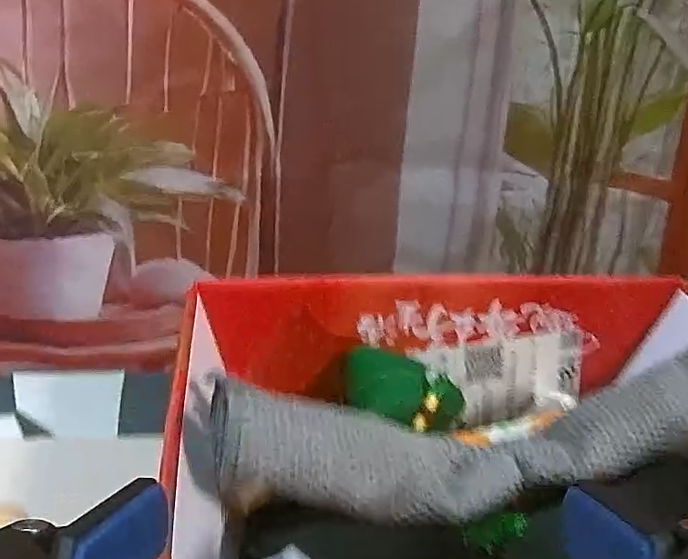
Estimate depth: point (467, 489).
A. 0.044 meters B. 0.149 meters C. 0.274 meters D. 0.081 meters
C
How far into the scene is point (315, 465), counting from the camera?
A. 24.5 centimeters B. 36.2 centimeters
A
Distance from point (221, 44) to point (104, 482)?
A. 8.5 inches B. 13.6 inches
B
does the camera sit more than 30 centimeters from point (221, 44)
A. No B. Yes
B
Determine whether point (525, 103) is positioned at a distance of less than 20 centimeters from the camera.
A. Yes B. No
B
